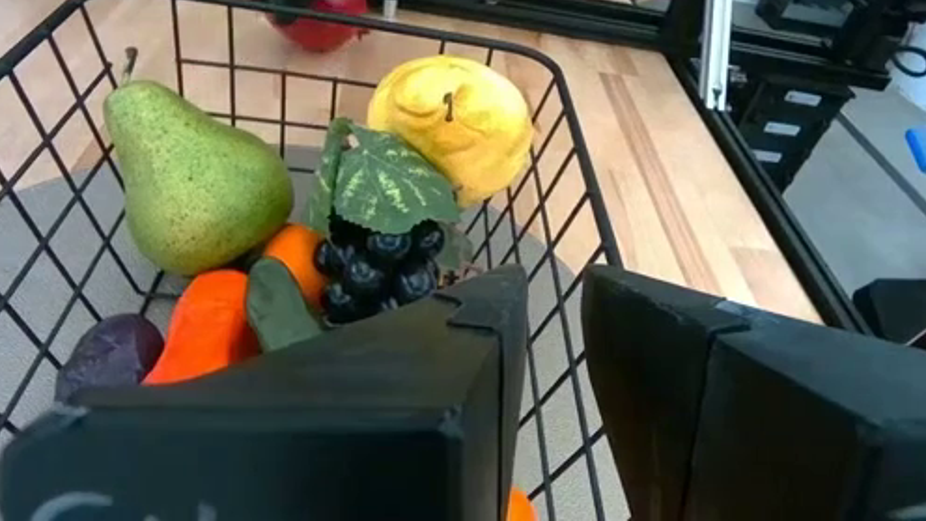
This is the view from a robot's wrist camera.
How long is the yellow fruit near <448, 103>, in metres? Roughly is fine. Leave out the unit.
0.07
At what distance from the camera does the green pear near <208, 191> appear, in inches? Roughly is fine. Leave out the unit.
10
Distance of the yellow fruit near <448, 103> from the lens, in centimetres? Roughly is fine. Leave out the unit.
26
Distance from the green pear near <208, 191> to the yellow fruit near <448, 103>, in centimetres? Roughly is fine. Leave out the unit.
11
